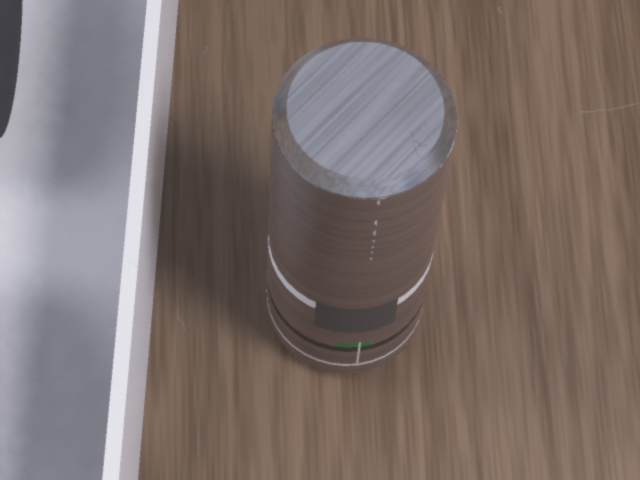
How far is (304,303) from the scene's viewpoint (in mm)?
638

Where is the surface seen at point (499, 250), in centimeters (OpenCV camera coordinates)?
(6.3, 0.4, 70.5)

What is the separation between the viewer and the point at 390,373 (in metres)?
0.682

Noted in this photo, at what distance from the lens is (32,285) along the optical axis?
0.689 metres

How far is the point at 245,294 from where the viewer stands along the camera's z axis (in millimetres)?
693

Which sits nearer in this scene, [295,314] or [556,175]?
[295,314]

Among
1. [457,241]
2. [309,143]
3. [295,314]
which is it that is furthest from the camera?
[457,241]

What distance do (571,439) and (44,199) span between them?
0.655ft

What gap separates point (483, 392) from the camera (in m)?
0.680

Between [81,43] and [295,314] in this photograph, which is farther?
[81,43]

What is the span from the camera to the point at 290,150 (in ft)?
1.866

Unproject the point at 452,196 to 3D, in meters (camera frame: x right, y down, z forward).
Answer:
(0.047, -0.015, 0.714)

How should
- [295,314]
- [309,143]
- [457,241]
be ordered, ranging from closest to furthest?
[309,143]
[295,314]
[457,241]

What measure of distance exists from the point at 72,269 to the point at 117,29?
98 mm

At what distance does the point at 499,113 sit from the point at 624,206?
57 mm

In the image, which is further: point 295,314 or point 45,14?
point 45,14

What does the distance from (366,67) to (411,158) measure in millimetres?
32

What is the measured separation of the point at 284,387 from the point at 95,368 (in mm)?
64

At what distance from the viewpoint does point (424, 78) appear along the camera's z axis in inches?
22.77

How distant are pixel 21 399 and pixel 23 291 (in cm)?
4.0

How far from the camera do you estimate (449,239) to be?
706mm

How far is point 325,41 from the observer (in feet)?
2.430

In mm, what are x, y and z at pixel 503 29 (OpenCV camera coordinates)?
(68, -78, 746)
